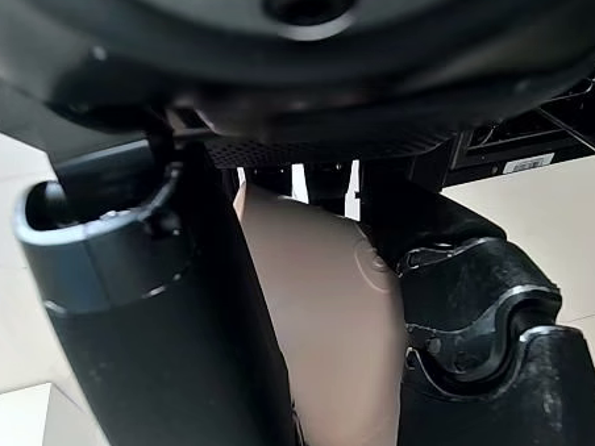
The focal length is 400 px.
**Question:** Give the depth of the spot at (128, 350) relative to the camera. In centimetres, please. Return JSON.
**Answer:** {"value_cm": 5.8}

**Question:** Please determine how far apart the spot at (365, 296) and the spot at (319, 78) are. In centimetres, please. Return JSON.
**Answer:** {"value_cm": 4.3}

**Question:** Farther one, the spot at (365, 296) or the spot at (148, 226)? Return JSON.
**Answer:** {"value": "spot at (365, 296)"}

**Question:** How far from the camera would you say the spot at (461, 249) is, in centimetres? Return JSON.
**Answer:** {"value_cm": 6.8}

**Question:** So how far away from us is the spot at (171, 362) in this picture, in centimetres? Return JSON.
**Answer:** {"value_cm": 6.0}

**Question:** How far is the spot at (586, 411) from me, looking through this camera, in centimetres? Return JSON.
**Answer:** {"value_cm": 7.1}

**Question:** Please report the distance between the lens and the spot at (319, 78). In centimetres, please. Return JSON.
**Answer:** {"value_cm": 5.2}

